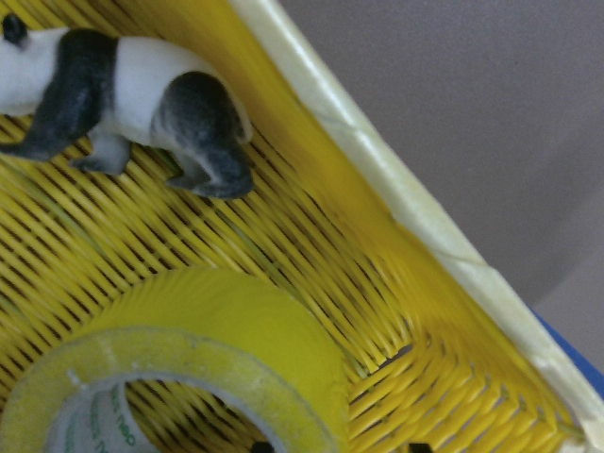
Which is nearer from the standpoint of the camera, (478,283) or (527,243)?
(478,283)

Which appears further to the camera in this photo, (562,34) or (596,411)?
(562,34)

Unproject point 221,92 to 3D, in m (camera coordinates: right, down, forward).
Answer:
(-0.024, -0.039, 0.129)

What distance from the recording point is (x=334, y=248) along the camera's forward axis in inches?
6.80

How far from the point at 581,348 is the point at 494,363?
9.6cm

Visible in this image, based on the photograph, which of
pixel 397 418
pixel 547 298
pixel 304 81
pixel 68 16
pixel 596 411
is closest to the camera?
pixel 304 81

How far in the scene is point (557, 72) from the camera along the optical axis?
166 mm

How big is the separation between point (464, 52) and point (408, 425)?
0.468 ft

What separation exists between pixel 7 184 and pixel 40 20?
0.059m

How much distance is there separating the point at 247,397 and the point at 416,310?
7.7 cm

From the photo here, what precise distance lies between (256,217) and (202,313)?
0.152ft

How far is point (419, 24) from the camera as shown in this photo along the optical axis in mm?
158

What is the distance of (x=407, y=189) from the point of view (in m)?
0.100

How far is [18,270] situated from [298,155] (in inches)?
4.86

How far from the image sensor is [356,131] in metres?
0.096

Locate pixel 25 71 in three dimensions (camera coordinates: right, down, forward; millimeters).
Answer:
(-78, -43, 122)

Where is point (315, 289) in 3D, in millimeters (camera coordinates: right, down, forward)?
(5, 26, 177)

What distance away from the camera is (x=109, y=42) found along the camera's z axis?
12.7 cm

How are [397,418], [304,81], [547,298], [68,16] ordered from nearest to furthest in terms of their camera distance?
[304,81]
[68,16]
[397,418]
[547,298]

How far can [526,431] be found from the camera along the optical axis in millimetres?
143

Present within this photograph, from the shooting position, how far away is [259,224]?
6.65 inches

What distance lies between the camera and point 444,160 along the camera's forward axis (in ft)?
0.568
